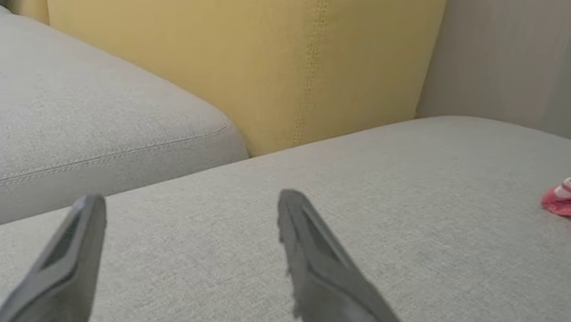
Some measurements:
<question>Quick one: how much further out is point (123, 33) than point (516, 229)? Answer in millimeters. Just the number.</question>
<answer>576</answer>
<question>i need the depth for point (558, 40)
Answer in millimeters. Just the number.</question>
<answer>696</answer>
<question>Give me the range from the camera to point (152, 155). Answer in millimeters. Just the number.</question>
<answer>519</answer>
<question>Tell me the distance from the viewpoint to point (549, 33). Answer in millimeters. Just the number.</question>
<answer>701</answer>
